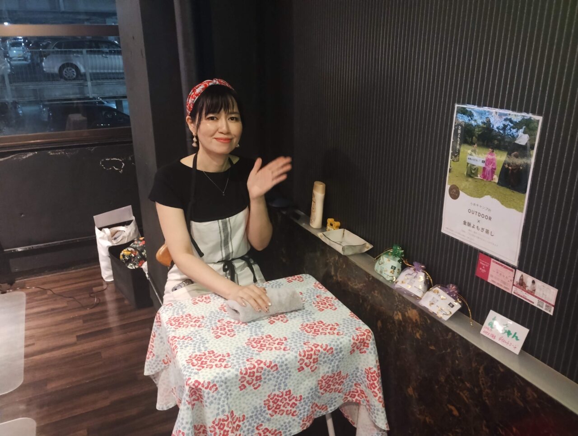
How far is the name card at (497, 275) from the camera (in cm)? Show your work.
Endpoints: (476, 263), (513, 281)
Real span ≈ 8.6 cm
Span in pixels = √((513 − 476)² + (281 − 263)²) = 41 px
Focal length ≈ 470 px
Distance = focal length × real span / span in pixels = 470 × 8.6 / 41 = 98.6 cm
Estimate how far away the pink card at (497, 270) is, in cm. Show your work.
Endpoints: (476, 263), (513, 282)
Real span ≈ 8.6 cm
Span in pixels = √((513 − 476)² + (282 − 263)²) = 42 px
Distance = focal length × real span / span in pixels = 470 × 8.6 / 42 = 96.2 cm
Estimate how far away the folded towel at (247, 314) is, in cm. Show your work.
Endpoints: (228, 312), (300, 295)
Real span ≈ 21.0 cm
Span in pixels = √((300 − 228)² + (312 − 295)²) = 74 px
Distance = focal length × real span / span in pixels = 470 × 21.0 / 74 = 133.4 cm
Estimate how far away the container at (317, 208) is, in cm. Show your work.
Endpoints: (320, 181), (315, 228)
Real span ≈ 16.4 cm
Span in pixels = √((320 − 315)² + (228 − 181)²) = 47 px
Distance = focal length × real span / span in pixels = 470 × 16.4 / 47 = 164.0 cm
